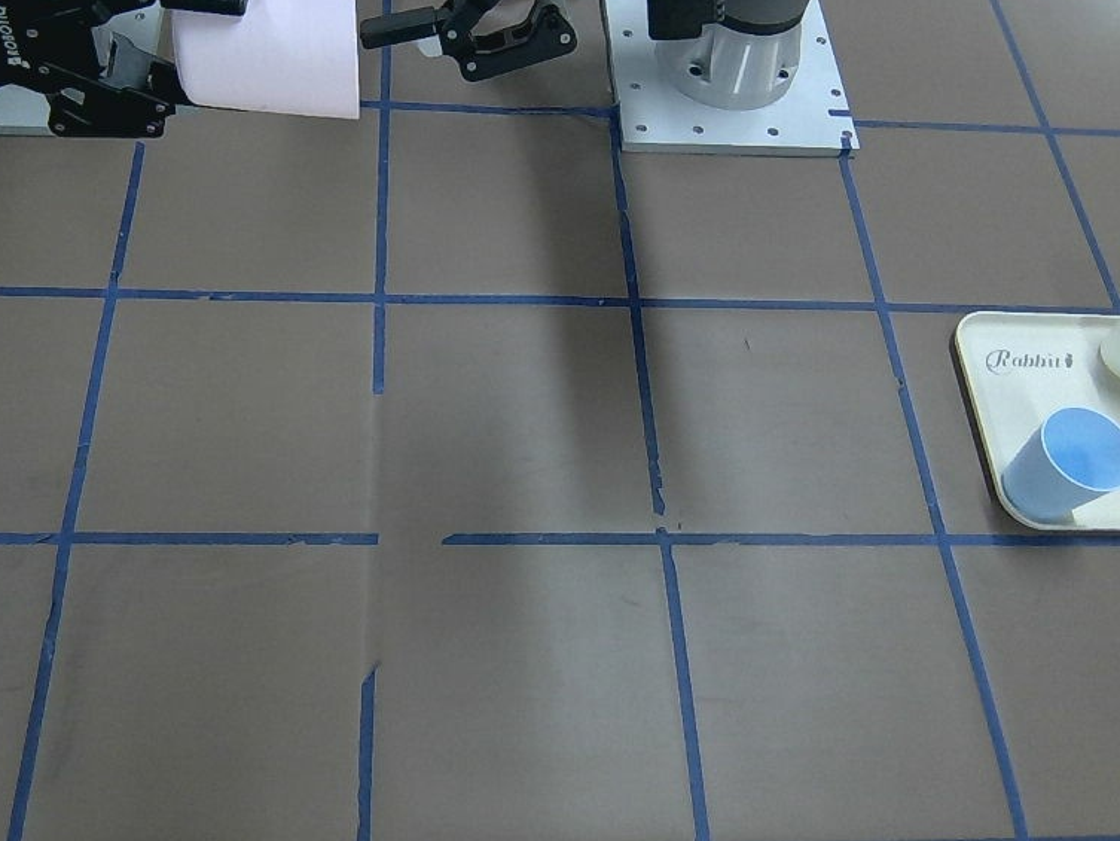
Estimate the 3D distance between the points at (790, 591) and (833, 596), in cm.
3.6
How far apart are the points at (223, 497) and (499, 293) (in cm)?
31.6
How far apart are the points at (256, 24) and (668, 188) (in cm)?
65.1
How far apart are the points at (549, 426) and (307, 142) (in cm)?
39.7
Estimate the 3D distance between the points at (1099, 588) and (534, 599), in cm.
47.3
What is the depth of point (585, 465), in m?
0.90
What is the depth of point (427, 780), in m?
0.76
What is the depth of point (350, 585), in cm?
83.1
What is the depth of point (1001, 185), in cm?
108.2
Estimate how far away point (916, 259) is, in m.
1.03
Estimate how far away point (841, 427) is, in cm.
92.8
